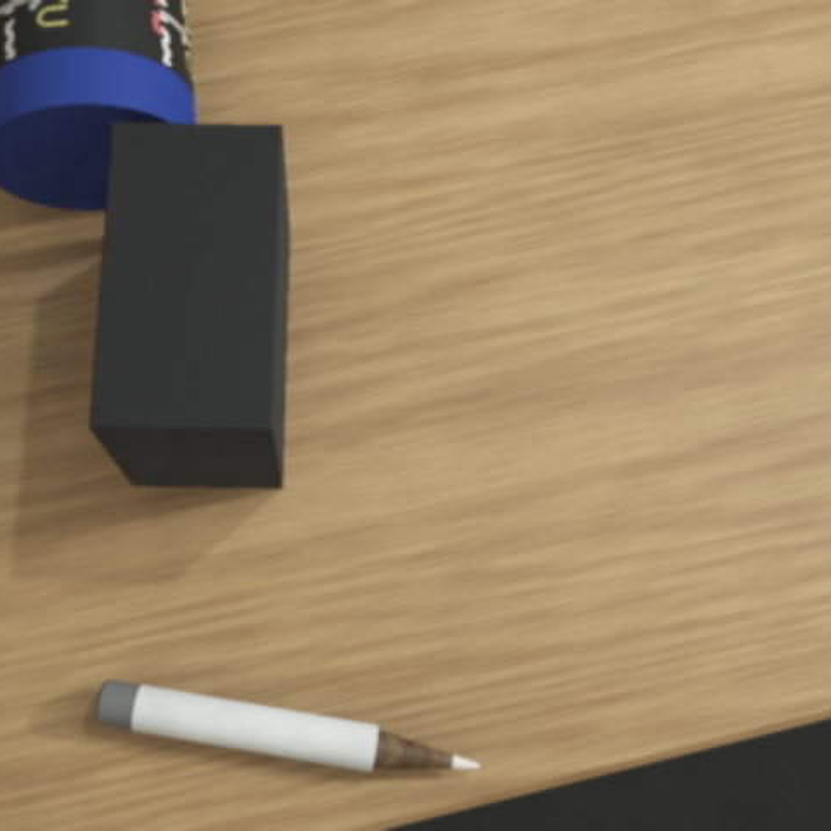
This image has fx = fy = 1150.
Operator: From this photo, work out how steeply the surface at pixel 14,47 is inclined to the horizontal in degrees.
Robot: 28
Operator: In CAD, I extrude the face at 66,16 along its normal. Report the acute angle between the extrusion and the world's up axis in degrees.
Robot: 1
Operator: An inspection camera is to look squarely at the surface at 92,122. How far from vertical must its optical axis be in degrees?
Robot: 90
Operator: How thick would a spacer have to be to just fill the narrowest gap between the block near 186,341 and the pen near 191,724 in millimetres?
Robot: 49
